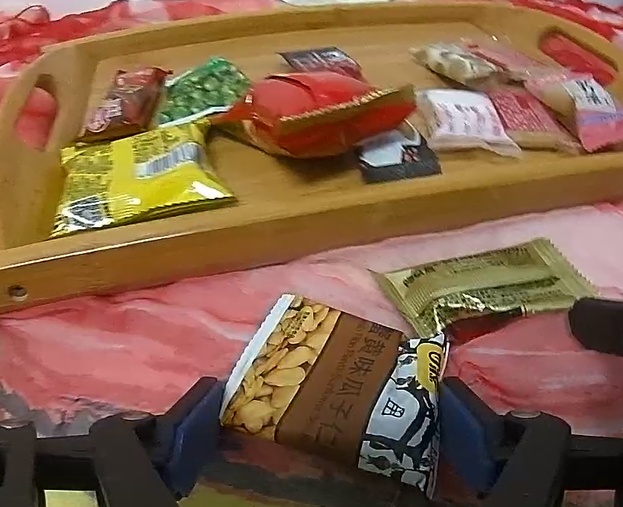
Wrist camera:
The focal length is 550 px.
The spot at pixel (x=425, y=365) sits 6.0 inches from the camera.
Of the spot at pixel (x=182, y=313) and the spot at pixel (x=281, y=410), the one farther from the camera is the spot at pixel (x=182, y=313).
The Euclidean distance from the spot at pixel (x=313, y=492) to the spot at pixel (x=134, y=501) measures 3.4 inches.
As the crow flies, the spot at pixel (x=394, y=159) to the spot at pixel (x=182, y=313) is 4.4 inches.
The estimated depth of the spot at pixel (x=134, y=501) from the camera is 2.8 inches.
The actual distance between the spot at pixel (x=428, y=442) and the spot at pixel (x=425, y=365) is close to 0.9 inches.
